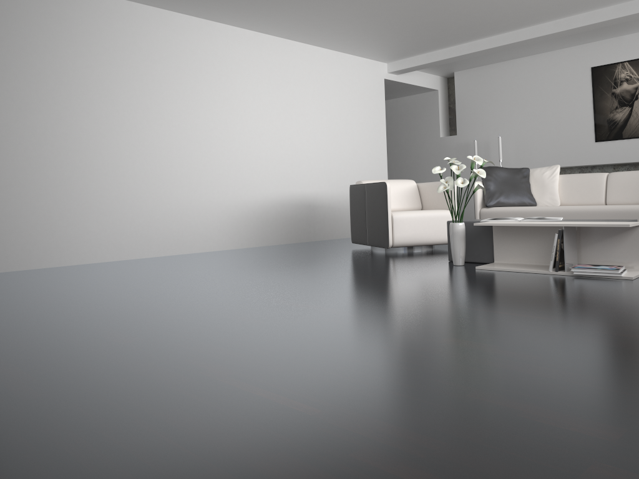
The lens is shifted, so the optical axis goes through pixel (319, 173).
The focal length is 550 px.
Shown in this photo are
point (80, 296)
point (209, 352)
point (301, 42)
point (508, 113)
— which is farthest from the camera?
point (508, 113)

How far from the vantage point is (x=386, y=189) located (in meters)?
4.99

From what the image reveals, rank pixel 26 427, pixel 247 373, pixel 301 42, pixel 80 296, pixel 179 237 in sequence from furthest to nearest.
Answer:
pixel 301 42
pixel 179 237
pixel 80 296
pixel 247 373
pixel 26 427

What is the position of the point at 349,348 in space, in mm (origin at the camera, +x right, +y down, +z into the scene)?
(102, 590, 1855)

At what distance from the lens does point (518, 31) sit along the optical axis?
21.9 ft

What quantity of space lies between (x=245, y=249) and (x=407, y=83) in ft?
12.9

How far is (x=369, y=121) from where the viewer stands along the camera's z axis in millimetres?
7750

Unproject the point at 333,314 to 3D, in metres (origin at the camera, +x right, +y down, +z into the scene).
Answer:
(0.06, 0.62, 2.43)

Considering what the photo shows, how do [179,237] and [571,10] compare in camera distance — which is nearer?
[179,237]

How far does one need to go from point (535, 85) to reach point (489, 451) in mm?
7536

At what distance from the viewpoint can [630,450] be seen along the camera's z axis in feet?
3.48

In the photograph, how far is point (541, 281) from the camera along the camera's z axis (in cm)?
316

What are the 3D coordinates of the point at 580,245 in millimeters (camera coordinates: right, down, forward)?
(1698, 467, 3573)

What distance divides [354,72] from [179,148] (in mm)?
2979

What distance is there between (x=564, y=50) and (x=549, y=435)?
739cm

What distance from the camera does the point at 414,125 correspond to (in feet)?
30.7

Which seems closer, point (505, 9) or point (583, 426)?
point (583, 426)

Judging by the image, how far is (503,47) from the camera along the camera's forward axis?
6.88 meters

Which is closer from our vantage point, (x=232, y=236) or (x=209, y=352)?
(x=209, y=352)

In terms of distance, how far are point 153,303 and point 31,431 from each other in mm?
1603

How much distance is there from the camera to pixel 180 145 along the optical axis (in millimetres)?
5644

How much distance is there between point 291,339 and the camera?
1996 millimetres

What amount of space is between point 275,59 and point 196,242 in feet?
7.86
